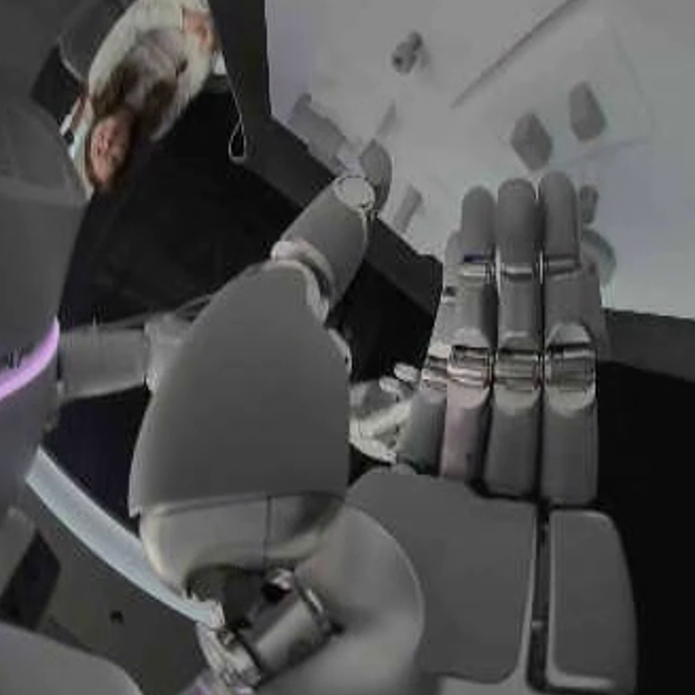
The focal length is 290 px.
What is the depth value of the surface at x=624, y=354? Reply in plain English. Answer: Roughly 24.6 centimeters from the viewpoint.
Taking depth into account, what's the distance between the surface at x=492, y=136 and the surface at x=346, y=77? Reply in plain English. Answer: 11.6 centimeters or so.
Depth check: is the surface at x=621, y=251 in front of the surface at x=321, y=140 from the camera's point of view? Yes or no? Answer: Yes
